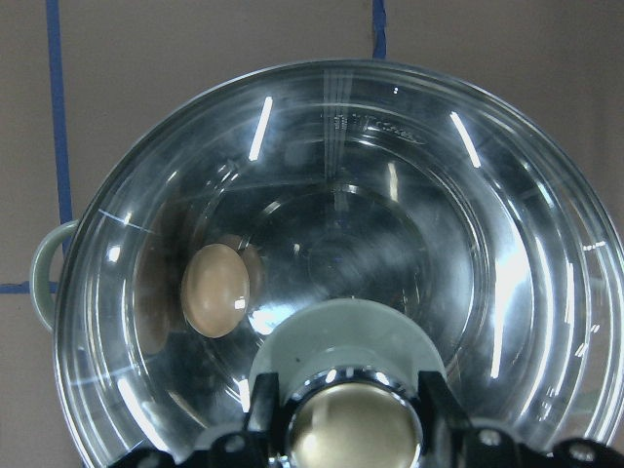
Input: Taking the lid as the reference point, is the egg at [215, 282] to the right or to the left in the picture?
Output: Left
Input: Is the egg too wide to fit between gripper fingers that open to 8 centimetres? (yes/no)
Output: No
